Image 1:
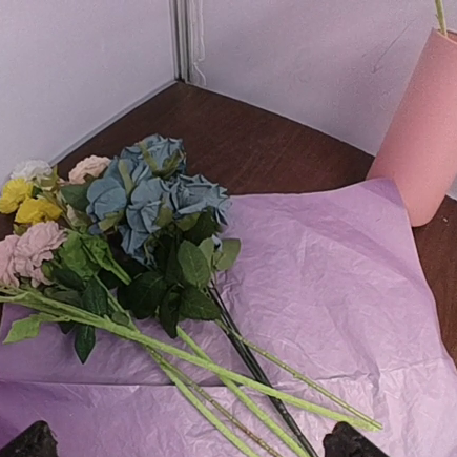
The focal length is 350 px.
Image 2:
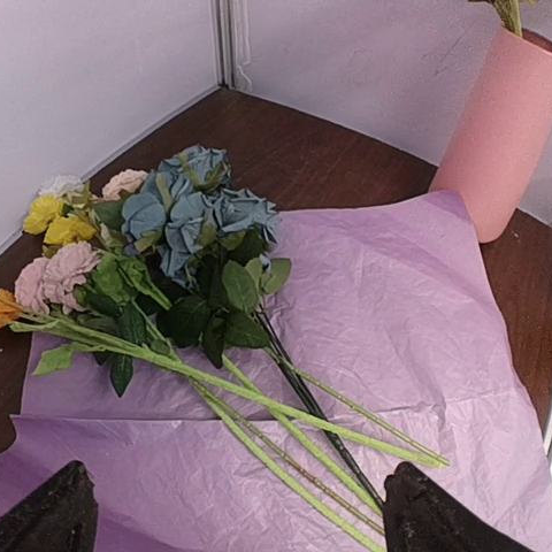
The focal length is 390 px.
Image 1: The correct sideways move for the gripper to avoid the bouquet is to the right.
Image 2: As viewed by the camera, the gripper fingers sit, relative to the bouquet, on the right.
